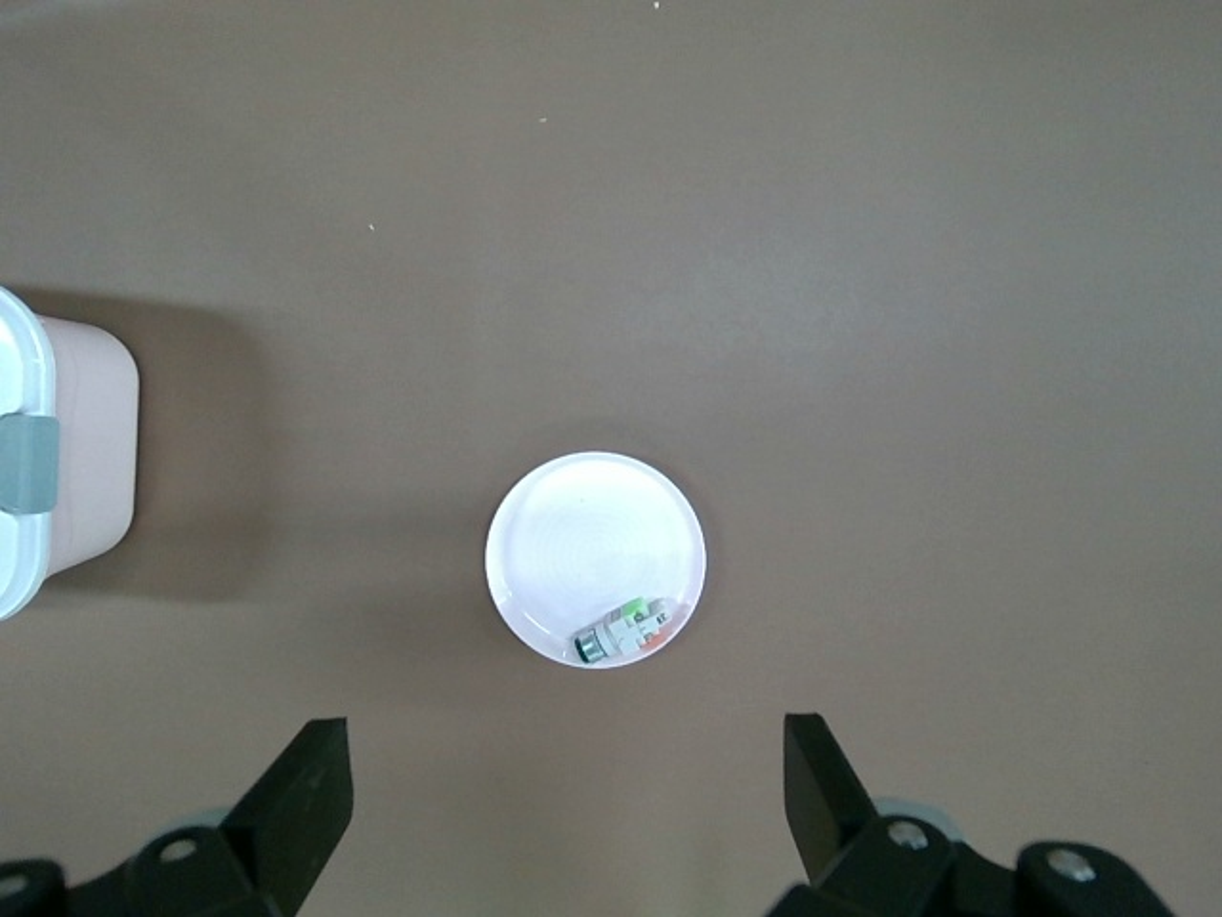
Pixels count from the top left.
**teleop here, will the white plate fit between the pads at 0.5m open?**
yes

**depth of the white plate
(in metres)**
0.631m

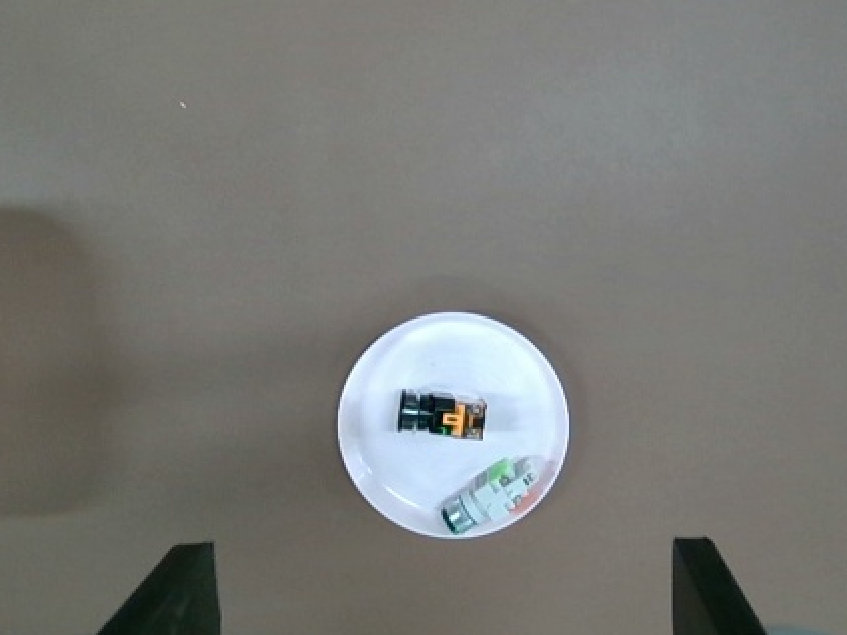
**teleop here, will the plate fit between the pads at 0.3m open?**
yes

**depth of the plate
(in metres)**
0.635m

